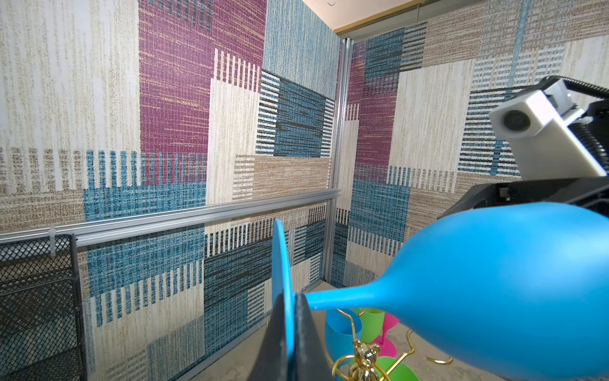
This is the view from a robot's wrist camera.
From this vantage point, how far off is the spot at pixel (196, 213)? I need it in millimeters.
457 mm

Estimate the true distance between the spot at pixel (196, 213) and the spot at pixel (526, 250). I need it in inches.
18.8 in

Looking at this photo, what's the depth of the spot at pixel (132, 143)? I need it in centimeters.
39.3 cm

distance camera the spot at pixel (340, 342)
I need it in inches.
18.1 in

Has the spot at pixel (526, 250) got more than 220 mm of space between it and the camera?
no

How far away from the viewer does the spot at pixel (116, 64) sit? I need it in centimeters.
35.6 cm

